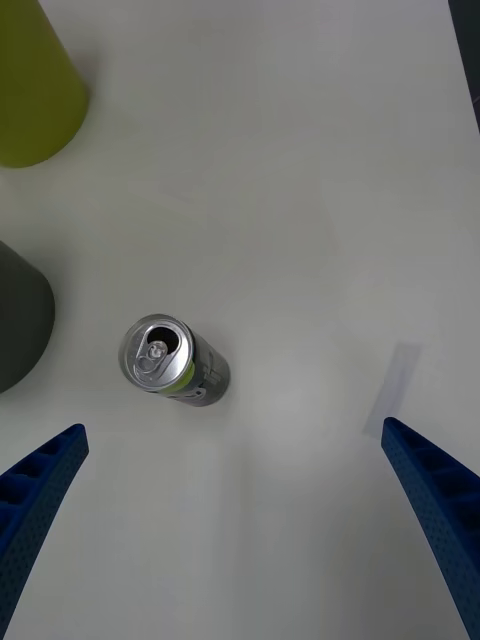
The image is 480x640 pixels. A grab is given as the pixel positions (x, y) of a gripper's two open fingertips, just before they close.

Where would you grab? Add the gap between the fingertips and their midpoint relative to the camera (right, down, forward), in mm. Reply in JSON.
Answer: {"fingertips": [[147, 406], [197, 317]], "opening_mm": 73, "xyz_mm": [-48, 28, 285]}

